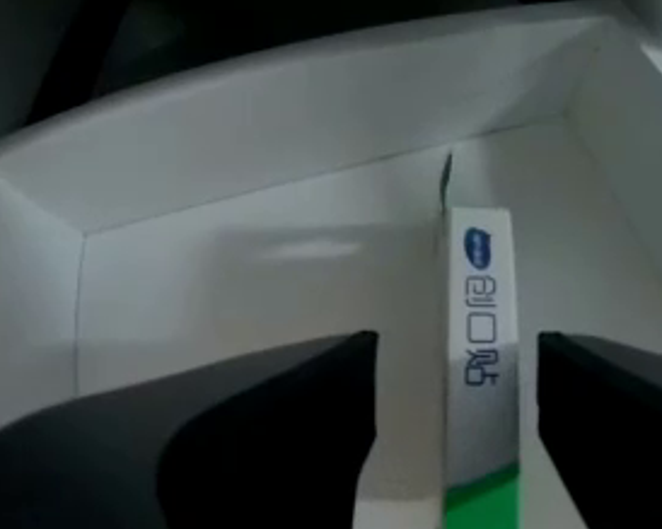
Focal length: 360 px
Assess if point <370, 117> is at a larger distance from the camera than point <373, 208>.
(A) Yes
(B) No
B
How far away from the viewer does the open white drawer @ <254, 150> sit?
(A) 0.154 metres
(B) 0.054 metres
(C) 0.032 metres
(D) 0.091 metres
A
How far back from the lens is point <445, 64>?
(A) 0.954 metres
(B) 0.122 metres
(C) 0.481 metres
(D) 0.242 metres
B
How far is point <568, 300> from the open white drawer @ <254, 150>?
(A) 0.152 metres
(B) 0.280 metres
A
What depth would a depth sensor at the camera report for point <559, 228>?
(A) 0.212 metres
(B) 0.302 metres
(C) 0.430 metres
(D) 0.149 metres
D
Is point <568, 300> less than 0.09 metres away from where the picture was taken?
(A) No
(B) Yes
A
